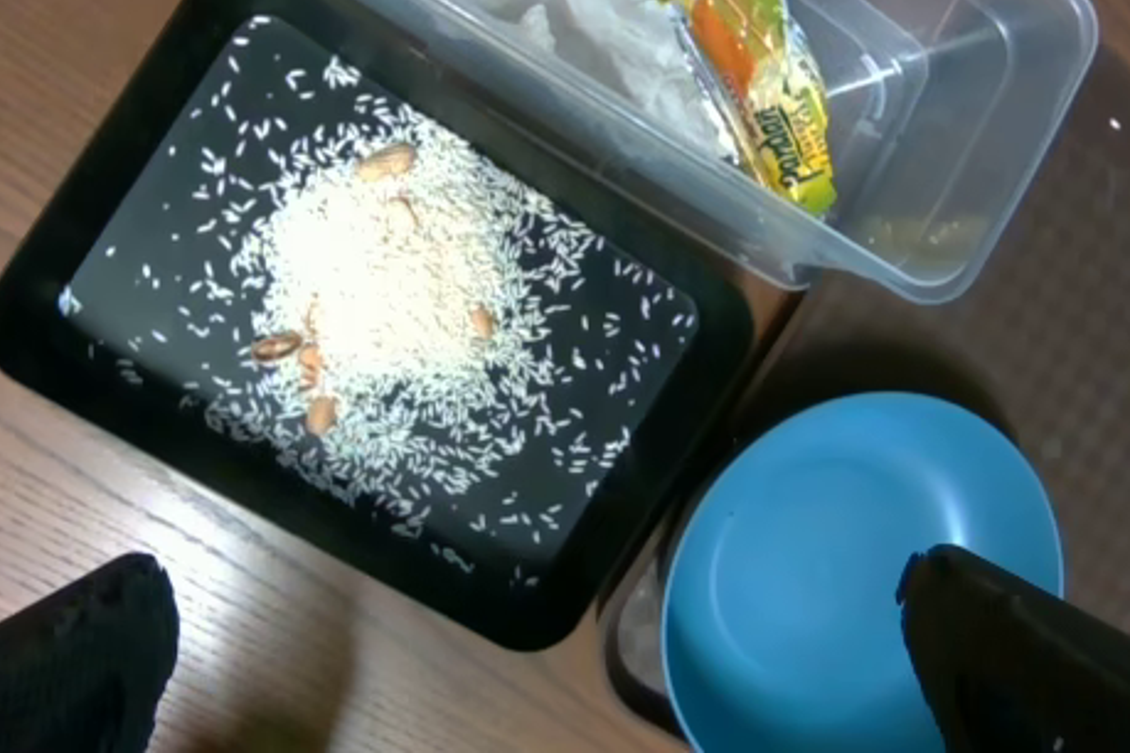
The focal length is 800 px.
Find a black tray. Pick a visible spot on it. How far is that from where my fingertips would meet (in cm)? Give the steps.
Where the fingertips would meet: pixel (524, 594), depth ≈ 9.5 cm
Black tray: pixel (60, 360), depth ≈ 33.3 cm
Ahead = object depth − fingertip depth = 33.3 − 9.5 = 23.8 cm
Right of the fingertips ≈ -19.7 cm
Down from the fingertips ≈ -1.3 cm
Distance = √(ahead² + right² + down²) = √(23.8² + (-19.7)² + (-1.3)²) = 30.9 cm
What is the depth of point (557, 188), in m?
0.366
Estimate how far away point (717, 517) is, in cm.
38.7
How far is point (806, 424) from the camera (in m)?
0.382
